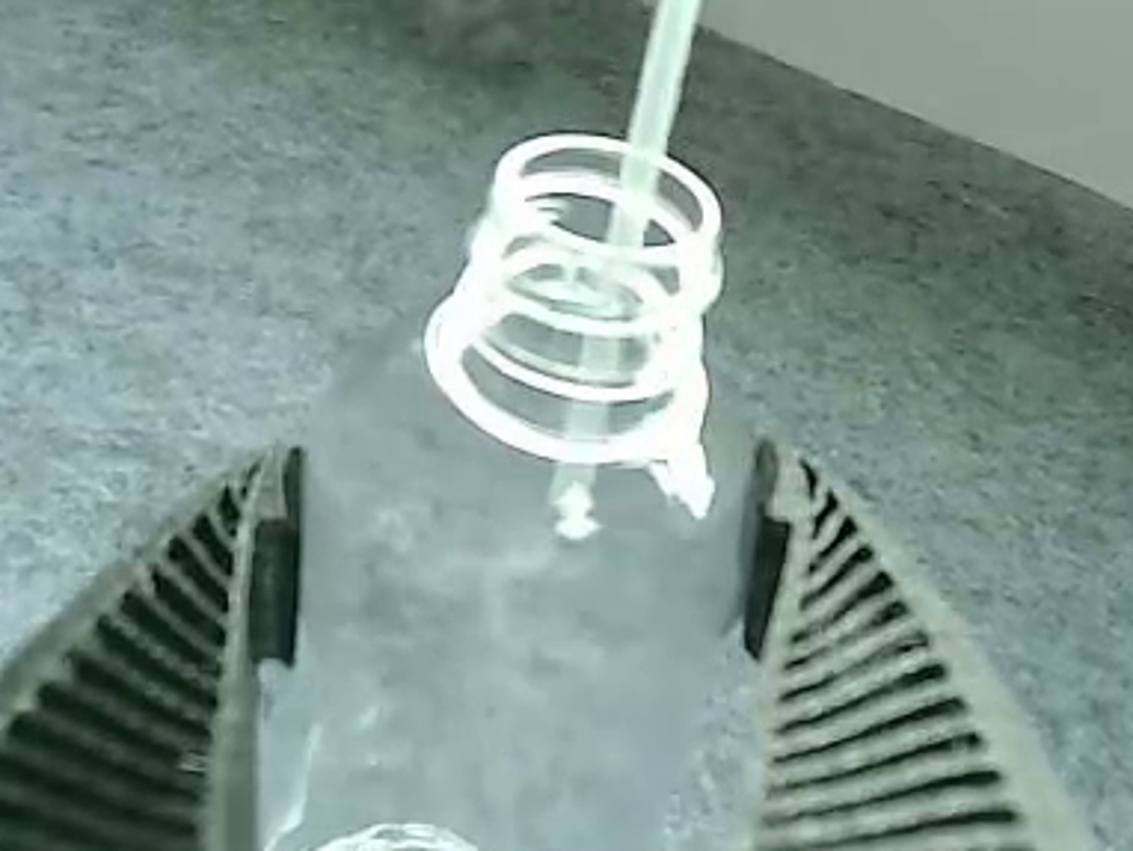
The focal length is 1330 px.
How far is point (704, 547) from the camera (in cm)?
10.9
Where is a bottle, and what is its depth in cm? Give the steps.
Pixel: (523, 475)
Opposite edges: (303, 519), (739, 587)
Size in the image = sqrt((739 - 303)**2 + (587 - 519)**2) = 441 px
Actual size ~ 3.8 cm
Depth = focal length * actual size / size in the image = 1330 * 3.8 / 441 = 11.5 cm
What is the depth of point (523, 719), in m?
0.113
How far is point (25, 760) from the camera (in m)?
0.080
